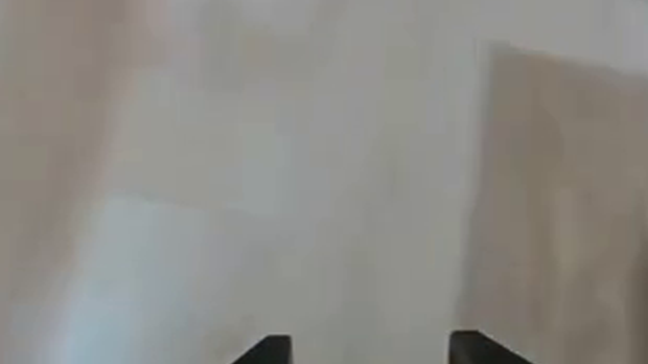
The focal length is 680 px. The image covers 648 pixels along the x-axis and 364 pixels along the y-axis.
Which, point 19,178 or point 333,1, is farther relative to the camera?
point 333,1

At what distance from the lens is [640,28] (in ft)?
0.603

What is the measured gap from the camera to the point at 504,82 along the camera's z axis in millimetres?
175

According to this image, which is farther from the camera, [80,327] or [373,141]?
[373,141]

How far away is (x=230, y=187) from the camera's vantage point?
0.525 feet

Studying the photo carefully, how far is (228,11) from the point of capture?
0.572ft

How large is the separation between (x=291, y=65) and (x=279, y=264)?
50mm

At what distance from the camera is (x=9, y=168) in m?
0.157

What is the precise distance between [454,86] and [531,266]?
0.159ft

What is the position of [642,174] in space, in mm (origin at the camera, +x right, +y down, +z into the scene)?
(79, -2, 171)

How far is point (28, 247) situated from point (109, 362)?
3.2 cm

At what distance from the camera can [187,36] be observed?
0.171m

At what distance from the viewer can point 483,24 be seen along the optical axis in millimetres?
180

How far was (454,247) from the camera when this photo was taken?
160 millimetres

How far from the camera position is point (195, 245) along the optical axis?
0.508 feet

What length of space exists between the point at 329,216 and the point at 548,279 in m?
0.054

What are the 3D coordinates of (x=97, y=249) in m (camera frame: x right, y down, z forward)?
(-0.052, 0.016, 0.152)

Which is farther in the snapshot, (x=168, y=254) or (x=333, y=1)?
(x=333, y=1)

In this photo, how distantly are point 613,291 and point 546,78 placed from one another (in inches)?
2.21

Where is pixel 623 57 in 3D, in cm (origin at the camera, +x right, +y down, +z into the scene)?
(7.8, -3.2, 18.1)
